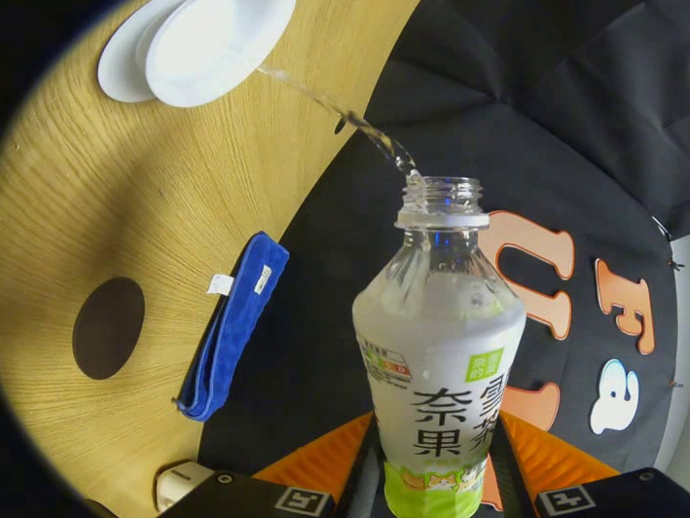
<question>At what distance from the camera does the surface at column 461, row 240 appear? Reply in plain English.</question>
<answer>8.9 cm from the camera.</answer>
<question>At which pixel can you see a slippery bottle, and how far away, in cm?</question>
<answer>column 439, row 356, 7.6 cm</answer>
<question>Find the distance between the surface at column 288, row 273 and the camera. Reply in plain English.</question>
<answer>I'd say 58.0 cm.</answer>
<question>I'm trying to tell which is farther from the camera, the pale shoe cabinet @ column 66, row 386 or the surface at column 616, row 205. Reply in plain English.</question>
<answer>I can't tell, because I don't see any pale shoe cabinet.</answer>
